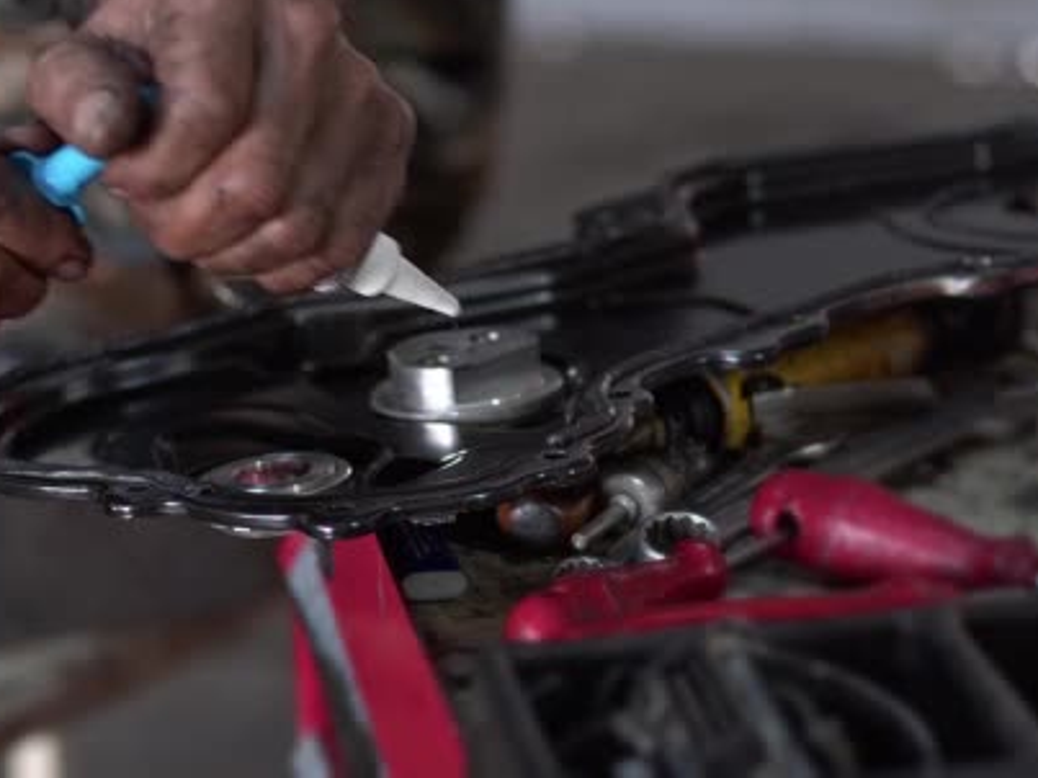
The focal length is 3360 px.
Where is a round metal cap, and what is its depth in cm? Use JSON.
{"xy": [467, 377], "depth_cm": 132.7}
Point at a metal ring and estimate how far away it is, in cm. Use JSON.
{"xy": [282, 475], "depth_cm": 126.4}
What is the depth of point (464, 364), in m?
1.33
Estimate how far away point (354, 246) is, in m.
1.29
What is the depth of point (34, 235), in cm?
122.2
